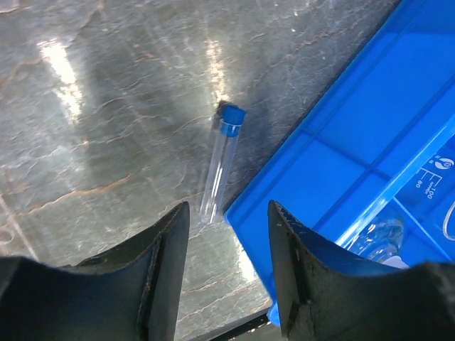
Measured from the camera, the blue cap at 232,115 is 6.5 in away.
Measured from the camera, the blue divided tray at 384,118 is 5.6 in away.
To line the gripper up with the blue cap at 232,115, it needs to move 0.1 in right.
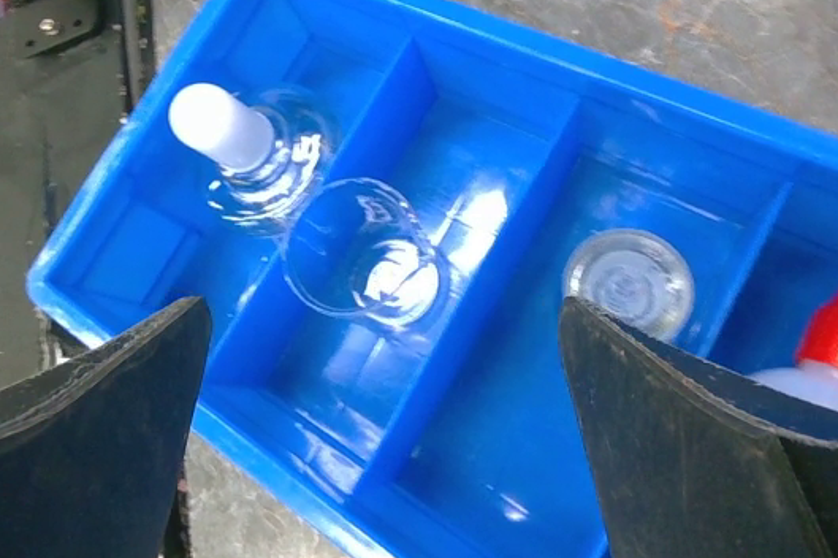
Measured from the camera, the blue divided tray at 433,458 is 11.1 in away.
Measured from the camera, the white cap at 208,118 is 9.7 in away.
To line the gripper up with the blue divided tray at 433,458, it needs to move 0.9 in right.
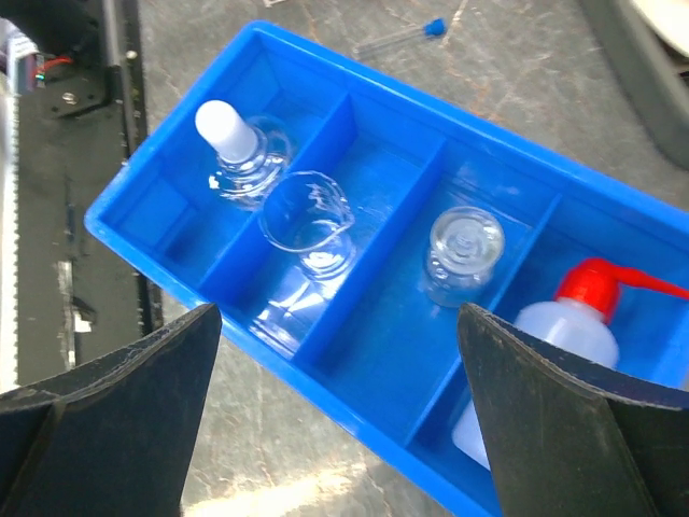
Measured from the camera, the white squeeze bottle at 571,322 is 9.6 in away.
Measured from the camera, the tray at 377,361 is 12.0 in away.
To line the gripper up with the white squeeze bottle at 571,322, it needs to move 5.3 in right.
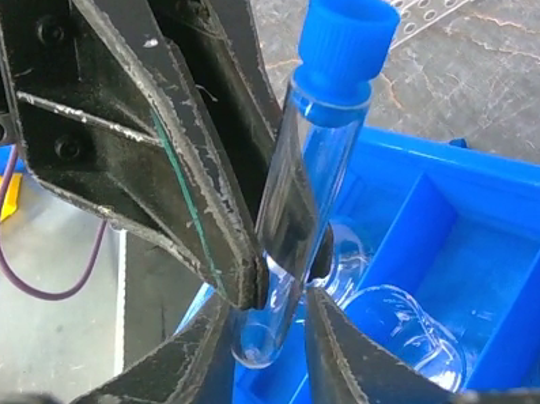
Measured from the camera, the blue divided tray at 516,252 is 12.3 in away.
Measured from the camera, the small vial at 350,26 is 2.9 in away.
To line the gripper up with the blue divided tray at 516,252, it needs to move 5.6 in right.
